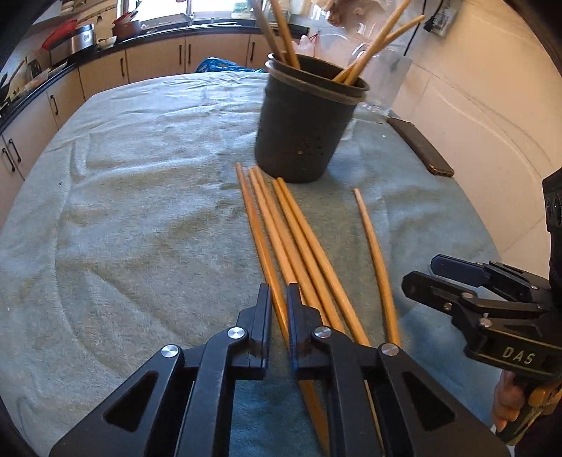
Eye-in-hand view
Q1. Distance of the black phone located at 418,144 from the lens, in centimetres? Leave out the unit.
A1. 30.9

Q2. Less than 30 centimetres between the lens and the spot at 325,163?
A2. yes

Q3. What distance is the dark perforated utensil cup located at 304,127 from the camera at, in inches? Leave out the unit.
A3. 5.7

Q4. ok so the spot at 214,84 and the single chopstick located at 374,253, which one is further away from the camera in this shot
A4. spot at 214,84

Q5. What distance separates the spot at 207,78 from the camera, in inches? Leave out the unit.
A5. 12.7

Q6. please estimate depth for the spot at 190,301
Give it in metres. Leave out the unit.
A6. 0.120

